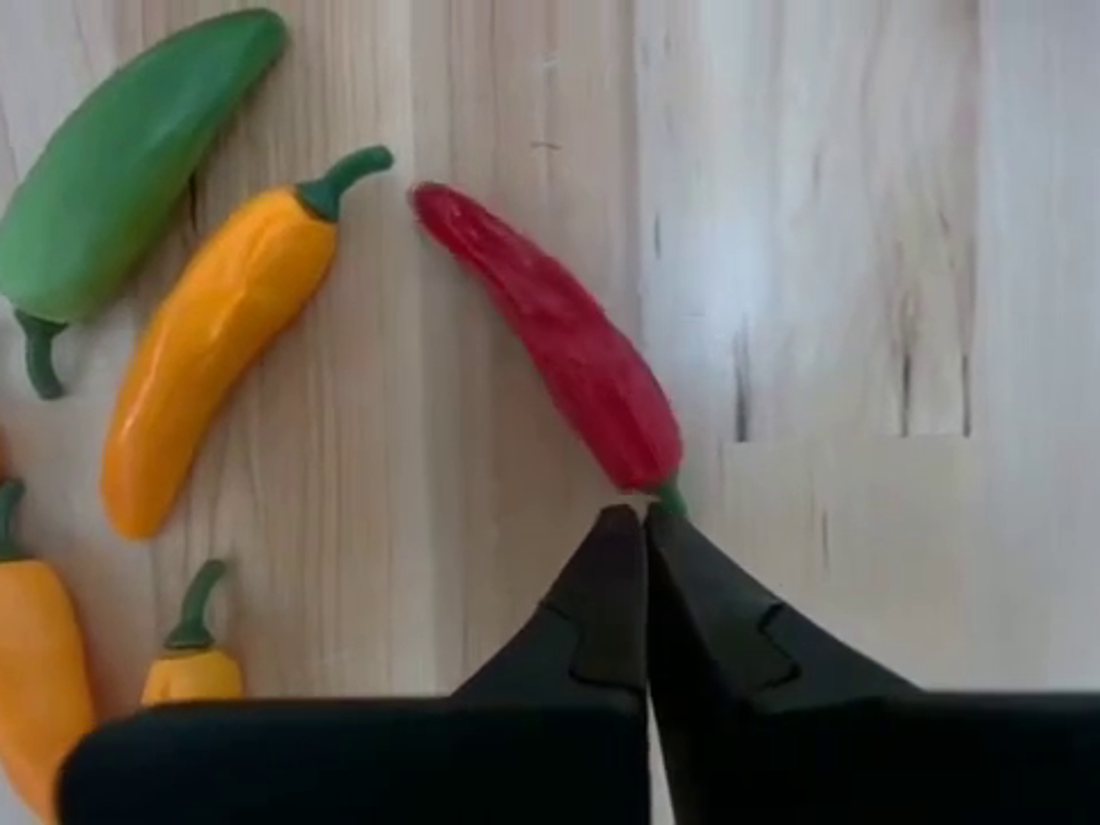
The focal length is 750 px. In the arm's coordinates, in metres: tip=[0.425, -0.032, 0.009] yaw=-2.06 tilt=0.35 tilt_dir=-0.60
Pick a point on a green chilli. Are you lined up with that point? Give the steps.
Green chilli: pixel (88, 214)
Going straight down, the gripper lands at: (631, 533)
Gap right in the picture ≈ -0.075 m
Gap up in the picture ≈ 0.046 m
Picture right, in the arm's axes = (cos(yaw), sin(yaw)) = (cos(-2.06), sin(-2.06)) = (-0.470, -0.883)
Picture up, in the arm's axes = (-sin(yaw), cos(yaw)) = (0.883, -0.470)
Move = gap right × picture right + gap up × picture up = -0.075 × (-0.470, -0.883) + 0.046 × (0.883, -0.470) = (0.076, 0.045) m
New position = tip + move = (0.425, -0.032) + (0.076, 0.045) = (0.501, 0.013) m
Length of the move = √(0.076² + 0.045²) = 0.088 m
Lined up (within 0.02 m)? 0.088 ≥ 0.02, so no
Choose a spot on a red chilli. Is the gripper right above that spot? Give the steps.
Red chilli: pixel (608, 393)
Going straight down, the gripper lands at: (631, 533)
Gap right in the picture ≈ -0.005 m
Gap up in the picture ≈ 0.021 m
Picture right, in the arm's axes = (cos(yaw), sin(yaw)) = (cos(-2.06), sin(-2.06)) = (-0.470, -0.883)
Picture up, in the arm's axes = (-sin(yaw), cos(yaw)) = (0.883, -0.470)
Move = gap right × picture right + gap up × picture up = -0.005 × (-0.470, -0.883) + 0.021 × (0.883, -0.470) = (0.021, -0.005) m
New position = tip + move = (0.425, -0.032) + (0.021, -0.005) = (0.446, -0.037) m
Length of the move = √(0.021² + (-0.005)²) = 0.022 m
Lined up (within 0.02 m)? 0.022 ≥ 0.02, so no
